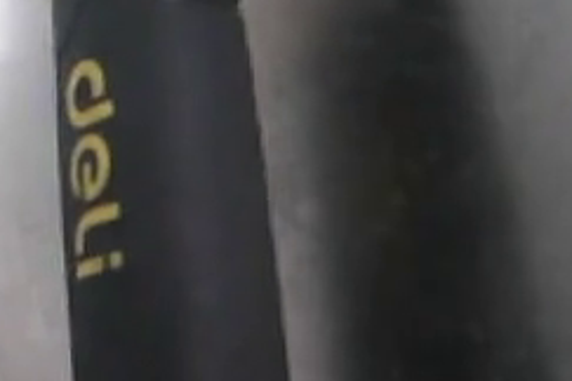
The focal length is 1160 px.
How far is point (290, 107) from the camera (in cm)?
16.0
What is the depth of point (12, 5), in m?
0.200
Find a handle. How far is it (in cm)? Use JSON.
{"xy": [168, 297], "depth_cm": 11.8}
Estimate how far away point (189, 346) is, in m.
0.117
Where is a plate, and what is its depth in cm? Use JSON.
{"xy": [563, 179], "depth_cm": 12.9}
